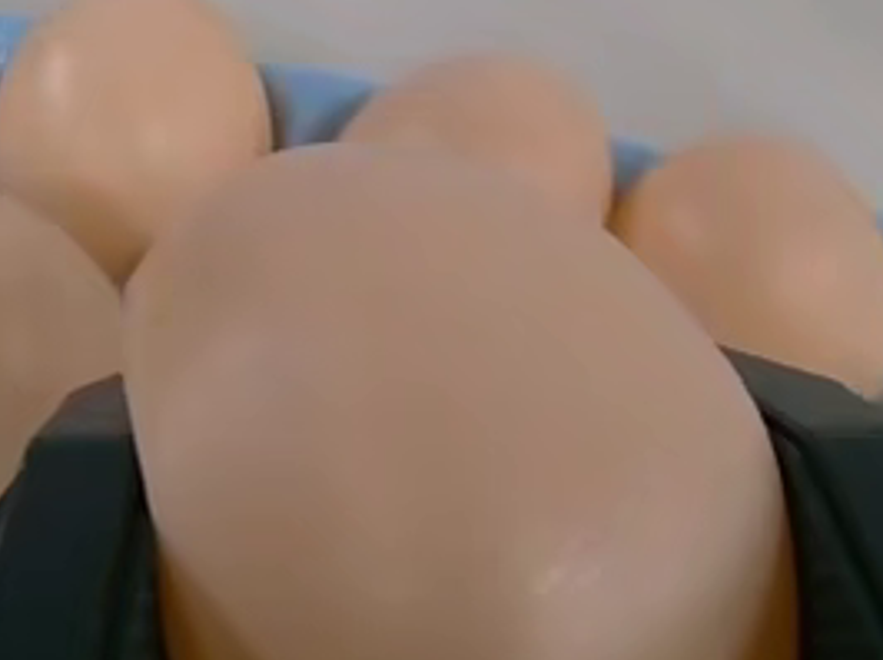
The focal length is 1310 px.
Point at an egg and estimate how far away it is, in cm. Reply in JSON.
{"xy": [463, 475], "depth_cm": 7.0}
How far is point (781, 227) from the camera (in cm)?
17.8
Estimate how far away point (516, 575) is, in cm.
6.8
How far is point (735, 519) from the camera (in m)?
0.073
